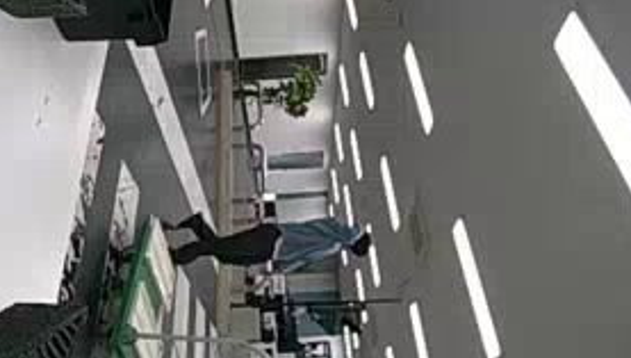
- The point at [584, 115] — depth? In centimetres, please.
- 292.6 cm
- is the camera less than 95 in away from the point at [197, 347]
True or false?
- False
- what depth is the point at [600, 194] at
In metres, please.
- 2.838 m
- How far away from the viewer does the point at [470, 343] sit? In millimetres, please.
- 5030 mm
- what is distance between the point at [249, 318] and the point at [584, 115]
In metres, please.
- 5.331 m
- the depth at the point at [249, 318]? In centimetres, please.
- 704.0 cm
